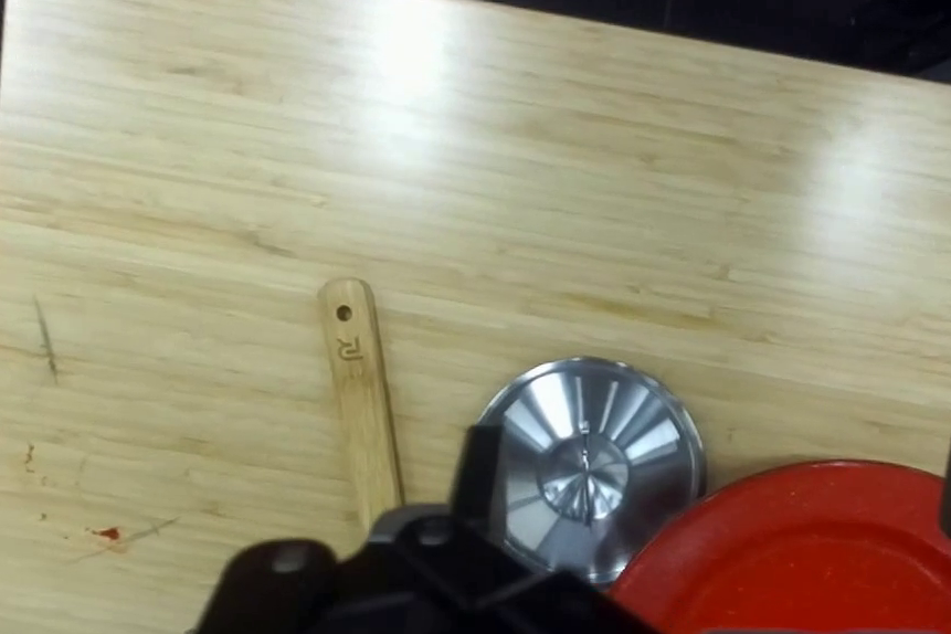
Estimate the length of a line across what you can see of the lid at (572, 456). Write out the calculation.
Physical size ~ 10.5 cm
Opposite edges: (505, 387), (651, 537)
Size in pixels = sqrt((651 - 505)**2 + (537 - 387)**2) = 209 px
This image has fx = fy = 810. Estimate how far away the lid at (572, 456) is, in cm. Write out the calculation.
Distance from the camera = focal length * physical size / size in pixels = 810 * 10.5 / 209 = 40.7 cm
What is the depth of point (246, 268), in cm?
40.4
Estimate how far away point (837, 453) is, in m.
0.408
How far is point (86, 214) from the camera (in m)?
0.402
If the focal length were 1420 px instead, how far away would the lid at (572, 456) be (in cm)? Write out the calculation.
Distance from the camera = focal length * physical size / size in pixels = 1420 * 10.5 / 209 = 71.3 cm
